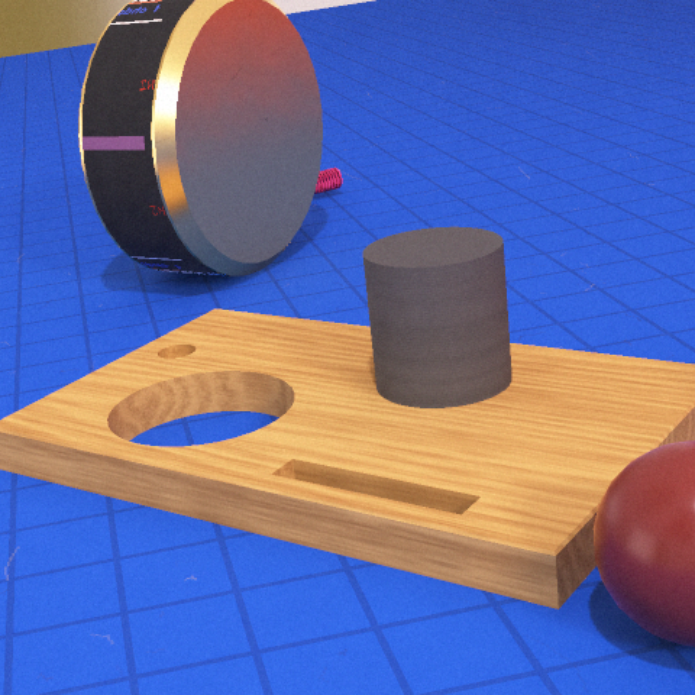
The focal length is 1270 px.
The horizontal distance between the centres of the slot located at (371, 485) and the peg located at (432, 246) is 4.7 cm.
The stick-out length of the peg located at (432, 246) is 2.9 cm.
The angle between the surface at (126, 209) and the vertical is 16°.
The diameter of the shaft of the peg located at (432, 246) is 2.8 cm.
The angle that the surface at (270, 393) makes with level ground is 90°.
